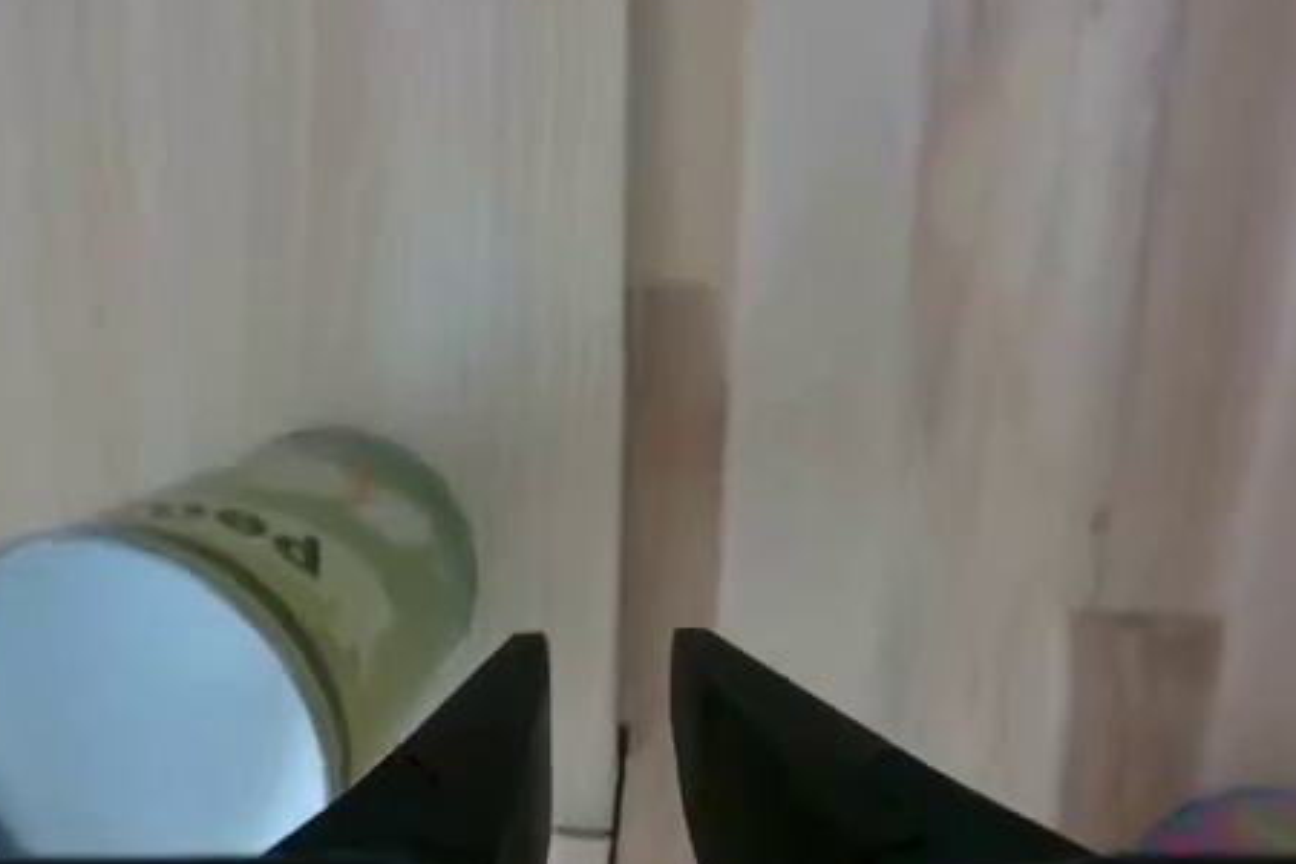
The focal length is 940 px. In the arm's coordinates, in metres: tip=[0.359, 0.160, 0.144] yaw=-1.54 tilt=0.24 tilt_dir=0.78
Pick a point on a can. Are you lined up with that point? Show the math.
Can: at (171, 663)
Going straight down, the gripper lands at: (653, 489)
Error right in the image ≈ -0.061 m
Error up in the image ≈ -0.004 m
Image right, in the arm's axes = (cos(yaw), sin(yaw)) = (cos(-1.54), sin(-1.54)) = (0.031, -1.000)
Image up, in the arm's axes = (-sin(yaw), cos(yaw)) = (1.000, 0.031)
Move = error right · image right + error up · image up = -0.061 · (0.031, -1.000) + (-0.004) · (1.000, 0.031) = (-0.006, 0.061) m
Target = tip + move = (0.359, 0.160) + (-0.006, 0.061) = (0.353, 0.221) m
Distance to move = √((-0.006)² + 0.061²) = 0.061 m
Lined up (within 0.02 m)? 0.061 ≥ 0.02, so no
